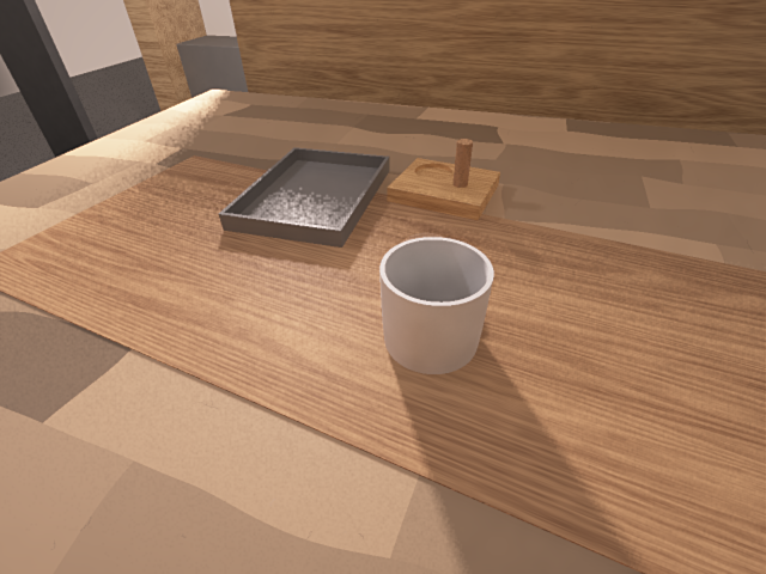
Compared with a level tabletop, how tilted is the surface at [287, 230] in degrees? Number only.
89
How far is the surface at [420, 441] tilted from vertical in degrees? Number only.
90
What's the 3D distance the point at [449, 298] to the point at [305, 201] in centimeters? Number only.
19
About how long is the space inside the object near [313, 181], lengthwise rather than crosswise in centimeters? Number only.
14
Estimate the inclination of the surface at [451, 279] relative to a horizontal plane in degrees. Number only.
89
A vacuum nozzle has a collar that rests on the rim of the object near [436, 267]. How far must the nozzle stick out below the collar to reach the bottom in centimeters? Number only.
5
